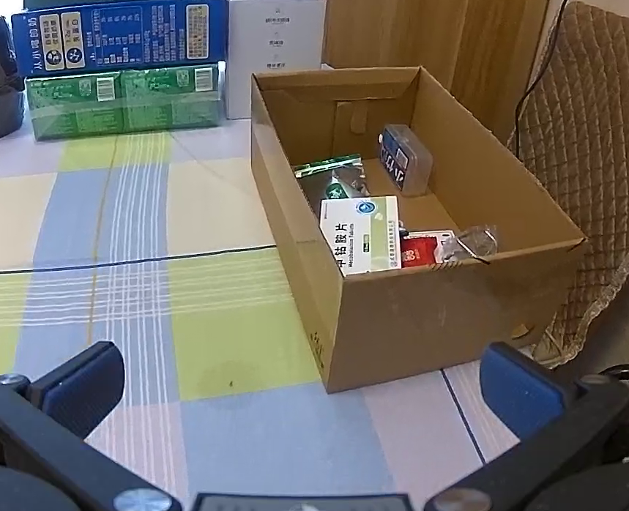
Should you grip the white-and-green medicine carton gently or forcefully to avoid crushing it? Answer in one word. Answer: Gently
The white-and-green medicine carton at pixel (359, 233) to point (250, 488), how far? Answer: approx. 23.5 centimetres
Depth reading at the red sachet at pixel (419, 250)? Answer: approx. 50.4 centimetres
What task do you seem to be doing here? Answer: I seem to be putting small packaged items into an open cardboard box or taking them out of it.
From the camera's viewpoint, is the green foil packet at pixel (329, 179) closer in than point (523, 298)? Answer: no
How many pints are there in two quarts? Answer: There are four pints in two quarts.
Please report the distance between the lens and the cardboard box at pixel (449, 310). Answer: approx. 40.5 centimetres
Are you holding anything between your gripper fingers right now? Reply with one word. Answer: No
